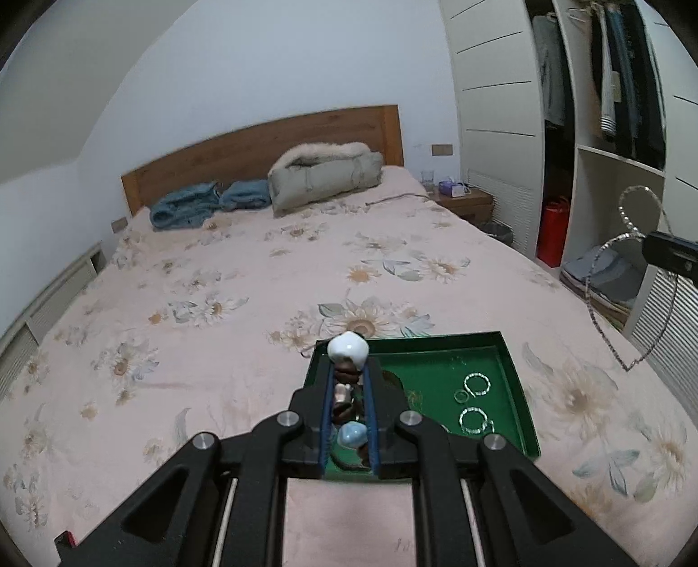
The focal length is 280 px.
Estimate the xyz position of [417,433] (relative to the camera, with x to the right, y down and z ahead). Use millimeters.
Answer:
(20, 44, 71)

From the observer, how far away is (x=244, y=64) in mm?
1203

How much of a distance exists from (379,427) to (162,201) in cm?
156.4

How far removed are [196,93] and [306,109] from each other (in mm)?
732

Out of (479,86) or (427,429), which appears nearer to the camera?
(427,429)

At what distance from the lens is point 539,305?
1.510 ft

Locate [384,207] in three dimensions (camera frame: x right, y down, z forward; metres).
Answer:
(0.150, -0.322, 1.139)

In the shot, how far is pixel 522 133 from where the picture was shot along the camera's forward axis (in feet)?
3.571

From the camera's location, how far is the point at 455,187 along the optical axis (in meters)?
1.505

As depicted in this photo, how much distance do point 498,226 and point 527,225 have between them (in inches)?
8.75

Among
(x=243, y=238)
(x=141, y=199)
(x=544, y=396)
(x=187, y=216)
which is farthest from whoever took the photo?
(x=141, y=199)

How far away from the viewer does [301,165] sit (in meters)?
1.267

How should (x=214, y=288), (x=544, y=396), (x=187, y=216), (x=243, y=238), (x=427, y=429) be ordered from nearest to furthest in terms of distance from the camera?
(x=427, y=429) → (x=544, y=396) → (x=214, y=288) → (x=243, y=238) → (x=187, y=216)

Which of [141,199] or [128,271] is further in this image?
[141,199]

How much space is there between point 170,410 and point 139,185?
68.12 inches

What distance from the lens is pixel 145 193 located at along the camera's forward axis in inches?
55.35

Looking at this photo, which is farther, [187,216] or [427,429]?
[187,216]

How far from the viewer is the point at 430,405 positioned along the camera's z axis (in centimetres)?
33.8

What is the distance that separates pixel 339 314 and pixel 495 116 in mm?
1535

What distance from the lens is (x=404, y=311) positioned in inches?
20.62

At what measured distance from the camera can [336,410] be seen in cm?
10.3

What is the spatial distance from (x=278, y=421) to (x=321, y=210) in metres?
1.162

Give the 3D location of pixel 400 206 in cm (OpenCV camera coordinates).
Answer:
(21.7, -32.4, 112.0)
